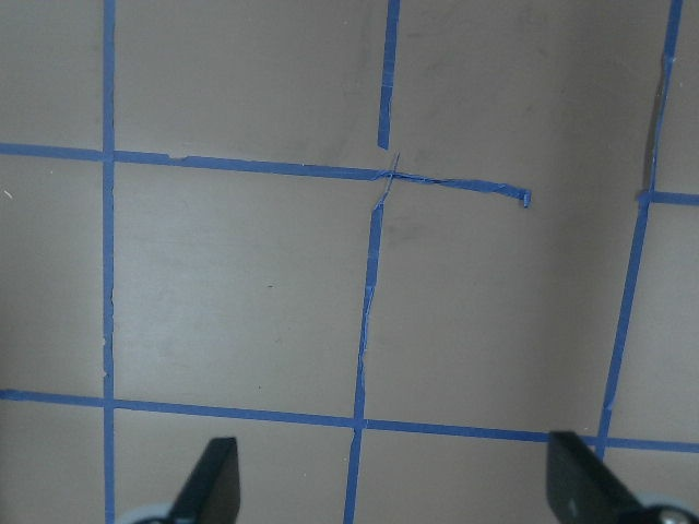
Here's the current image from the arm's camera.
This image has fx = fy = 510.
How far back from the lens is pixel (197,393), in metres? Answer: 0.489 metres
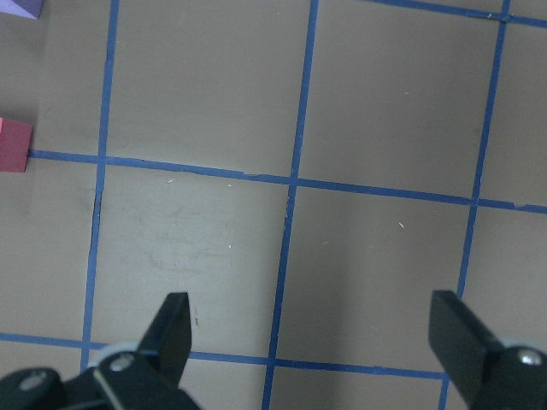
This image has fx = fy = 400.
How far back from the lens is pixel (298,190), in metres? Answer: 0.510 metres
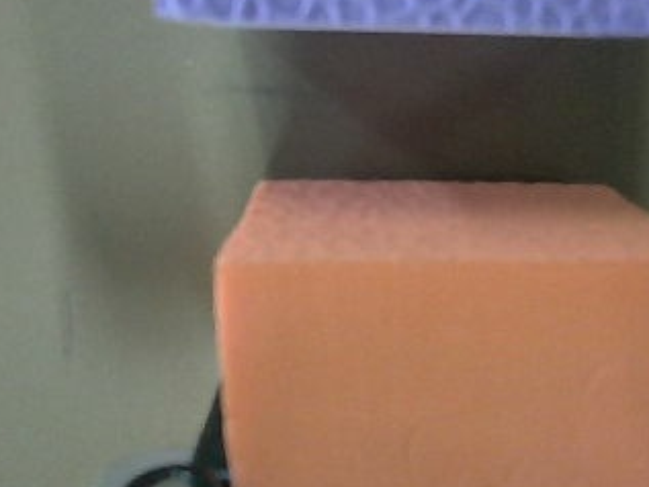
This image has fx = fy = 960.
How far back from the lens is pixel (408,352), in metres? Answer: 0.105 metres
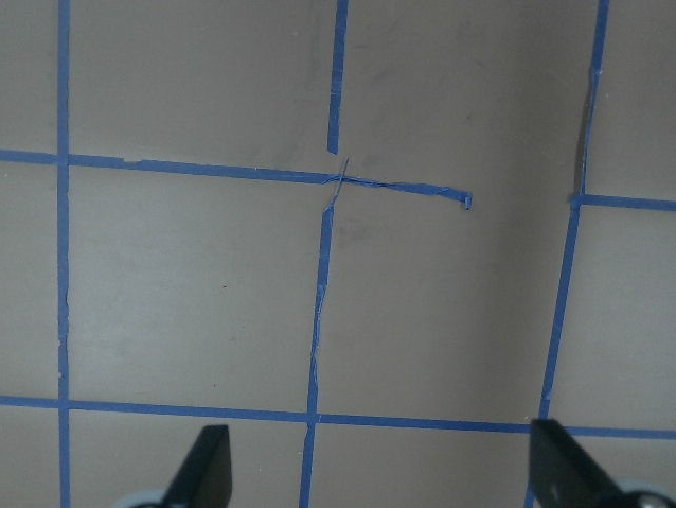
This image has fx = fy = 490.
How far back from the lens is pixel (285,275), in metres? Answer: 0.470 metres
